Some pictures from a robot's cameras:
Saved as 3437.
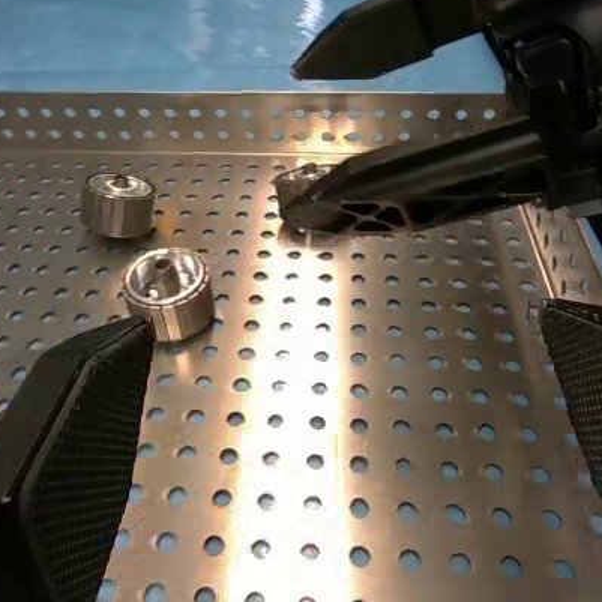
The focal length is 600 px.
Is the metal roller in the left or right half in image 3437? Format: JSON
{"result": "left"}
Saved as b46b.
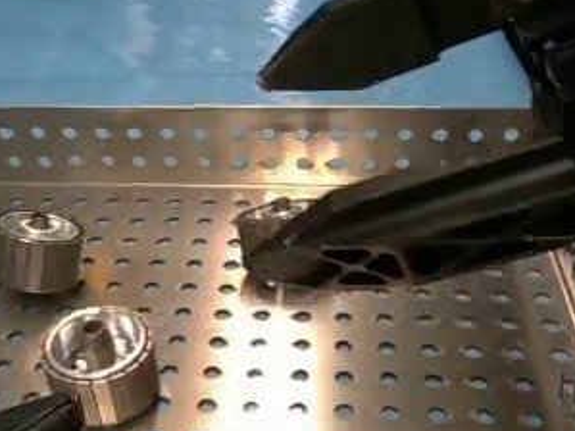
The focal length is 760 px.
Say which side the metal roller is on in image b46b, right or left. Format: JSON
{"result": "left"}
